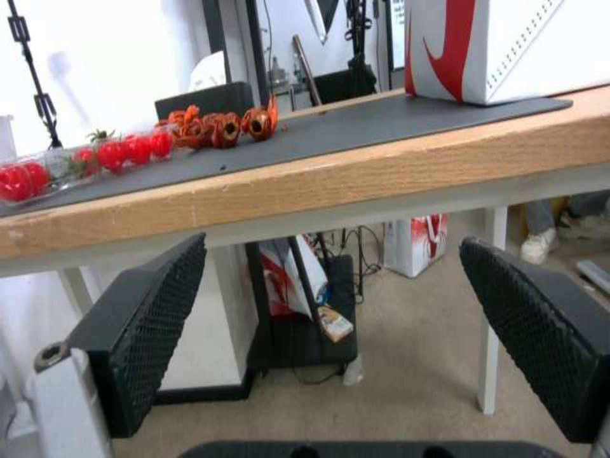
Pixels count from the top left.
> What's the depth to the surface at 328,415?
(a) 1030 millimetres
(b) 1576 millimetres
a
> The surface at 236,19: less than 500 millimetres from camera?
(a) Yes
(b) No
b
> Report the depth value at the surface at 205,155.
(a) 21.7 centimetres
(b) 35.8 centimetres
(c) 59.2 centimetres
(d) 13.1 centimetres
b
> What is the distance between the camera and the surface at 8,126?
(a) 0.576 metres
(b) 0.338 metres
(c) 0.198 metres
a
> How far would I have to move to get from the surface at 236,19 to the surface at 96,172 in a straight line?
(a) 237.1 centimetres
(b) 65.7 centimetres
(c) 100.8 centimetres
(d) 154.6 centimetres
c
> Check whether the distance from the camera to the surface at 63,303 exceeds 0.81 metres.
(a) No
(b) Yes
b
